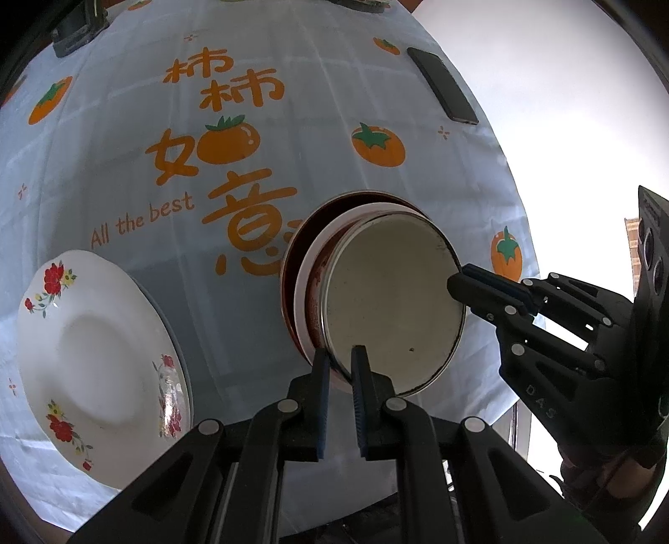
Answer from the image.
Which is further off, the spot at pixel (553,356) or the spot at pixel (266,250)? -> The spot at pixel (266,250), I'd say.
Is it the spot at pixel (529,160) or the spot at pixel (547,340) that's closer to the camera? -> The spot at pixel (547,340) is nearer.
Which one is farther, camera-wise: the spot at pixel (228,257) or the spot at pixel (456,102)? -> The spot at pixel (456,102) lies farther out.
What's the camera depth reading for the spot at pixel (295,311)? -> Estimated at 12.8 centimeters.
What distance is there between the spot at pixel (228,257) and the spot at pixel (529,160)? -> Roughly 86.3 centimeters.
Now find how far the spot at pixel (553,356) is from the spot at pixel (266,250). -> Looks like 20.1 centimeters.
